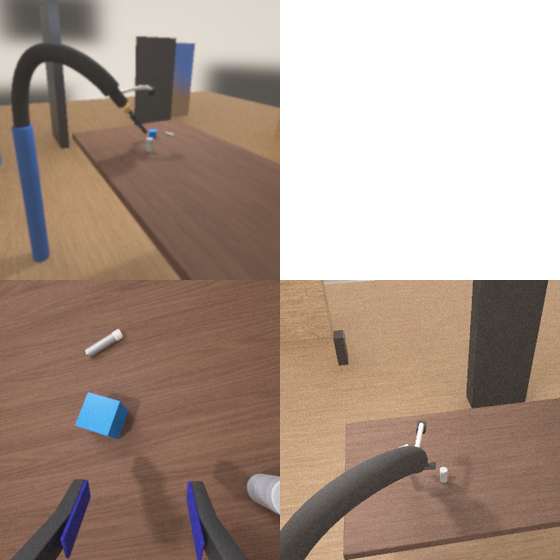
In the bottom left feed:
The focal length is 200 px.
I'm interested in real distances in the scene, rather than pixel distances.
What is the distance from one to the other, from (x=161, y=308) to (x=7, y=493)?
25.9cm

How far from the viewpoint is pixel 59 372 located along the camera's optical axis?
0.24 metres

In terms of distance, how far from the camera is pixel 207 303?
0.22 meters

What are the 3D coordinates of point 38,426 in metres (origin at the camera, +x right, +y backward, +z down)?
(-0.111, -0.227, 0.006)

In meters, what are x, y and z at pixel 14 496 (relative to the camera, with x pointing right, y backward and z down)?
(-0.128, -0.216, 0.077)

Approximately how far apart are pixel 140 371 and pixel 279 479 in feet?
0.51

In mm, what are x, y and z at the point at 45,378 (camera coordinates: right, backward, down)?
(-108, -237, -48)

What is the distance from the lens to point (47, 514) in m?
0.21

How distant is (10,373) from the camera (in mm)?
247

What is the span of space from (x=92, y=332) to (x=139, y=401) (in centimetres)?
10.4

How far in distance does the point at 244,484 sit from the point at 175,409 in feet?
0.30

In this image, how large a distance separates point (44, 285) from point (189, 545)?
342mm

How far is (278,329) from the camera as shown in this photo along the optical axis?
0.20 meters

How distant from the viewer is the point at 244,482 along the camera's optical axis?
179 mm

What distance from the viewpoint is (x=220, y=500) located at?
0.591 ft

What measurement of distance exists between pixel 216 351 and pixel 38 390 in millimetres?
201

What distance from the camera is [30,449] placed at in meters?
0.22

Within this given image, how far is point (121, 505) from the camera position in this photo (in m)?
0.20
